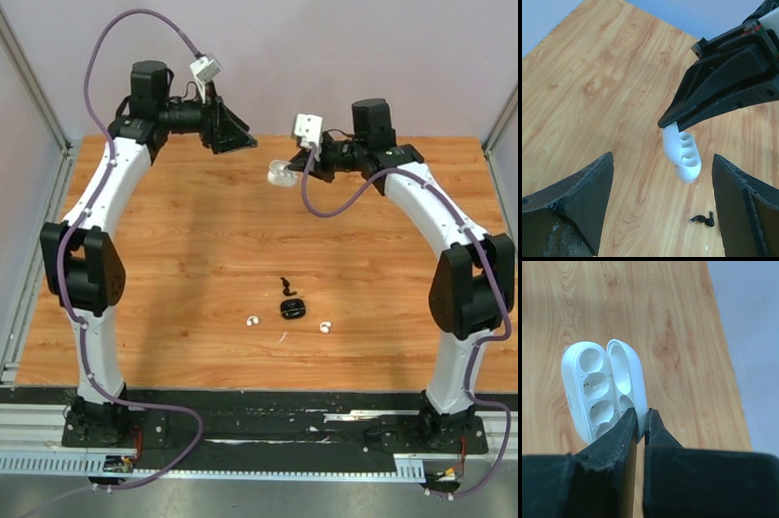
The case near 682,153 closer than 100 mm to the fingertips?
yes
